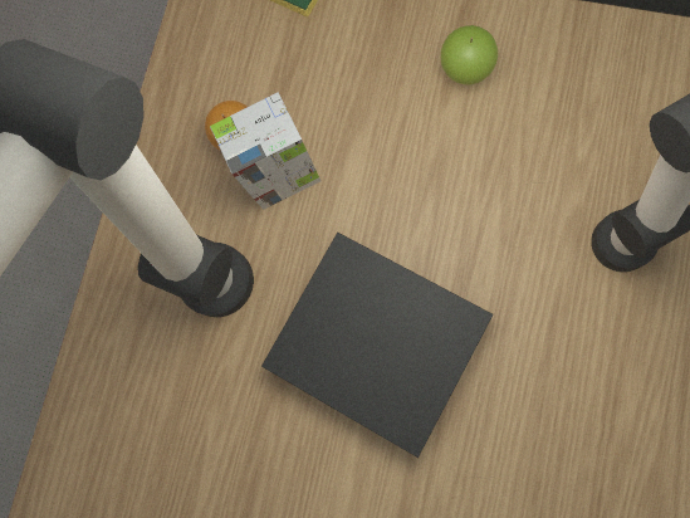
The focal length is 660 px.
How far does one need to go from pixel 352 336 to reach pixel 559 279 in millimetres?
283

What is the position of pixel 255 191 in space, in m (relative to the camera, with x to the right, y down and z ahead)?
(-0.115, -0.087, 0.847)

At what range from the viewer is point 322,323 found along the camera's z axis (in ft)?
2.760

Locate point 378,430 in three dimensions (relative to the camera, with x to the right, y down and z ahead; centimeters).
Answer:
(4.2, 21.1, 80.9)

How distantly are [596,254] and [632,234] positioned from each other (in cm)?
12.1

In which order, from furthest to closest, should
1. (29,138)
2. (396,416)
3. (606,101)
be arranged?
1. (606,101)
2. (396,416)
3. (29,138)

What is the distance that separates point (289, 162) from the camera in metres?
0.810

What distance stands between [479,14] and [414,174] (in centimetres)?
25.6

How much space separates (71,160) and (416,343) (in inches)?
19.72

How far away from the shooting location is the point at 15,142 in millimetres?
446

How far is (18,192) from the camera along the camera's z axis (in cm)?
45.9

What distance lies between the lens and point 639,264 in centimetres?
82.0

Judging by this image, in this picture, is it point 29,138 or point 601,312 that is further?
point 601,312

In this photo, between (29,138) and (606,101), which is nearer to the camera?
(29,138)

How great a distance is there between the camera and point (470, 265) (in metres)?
0.876

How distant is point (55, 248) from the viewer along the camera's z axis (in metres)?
1.608

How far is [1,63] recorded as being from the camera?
43.8 cm

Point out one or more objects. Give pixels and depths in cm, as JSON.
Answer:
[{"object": "box", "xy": [377, 343], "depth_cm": 82.9}]
